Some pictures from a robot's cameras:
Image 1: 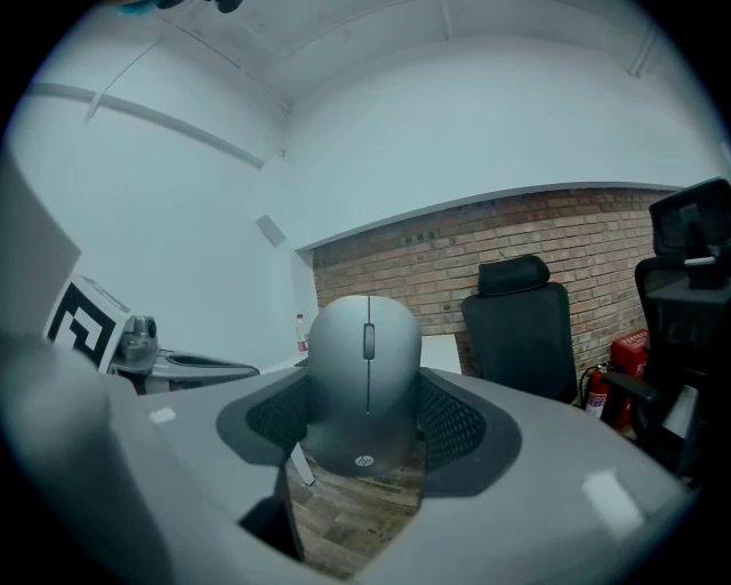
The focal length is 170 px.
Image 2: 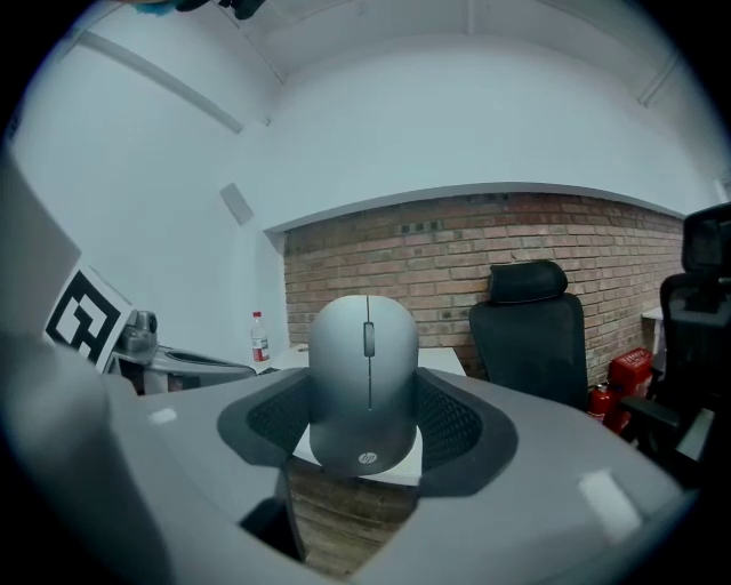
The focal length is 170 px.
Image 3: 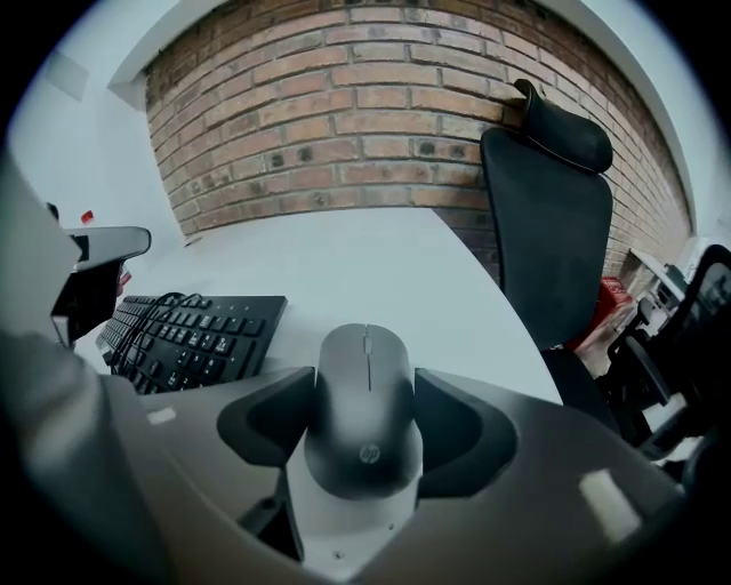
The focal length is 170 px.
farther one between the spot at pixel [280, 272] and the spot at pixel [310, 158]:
The spot at pixel [310, 158]
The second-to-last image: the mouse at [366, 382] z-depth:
0.079 metres
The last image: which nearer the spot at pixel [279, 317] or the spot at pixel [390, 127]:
The spot at pixel [279, 317]
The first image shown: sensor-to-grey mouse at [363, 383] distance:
0.079 metres
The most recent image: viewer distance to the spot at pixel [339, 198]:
0.415 metres
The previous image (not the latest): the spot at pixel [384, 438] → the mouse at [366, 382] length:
0.034 metres
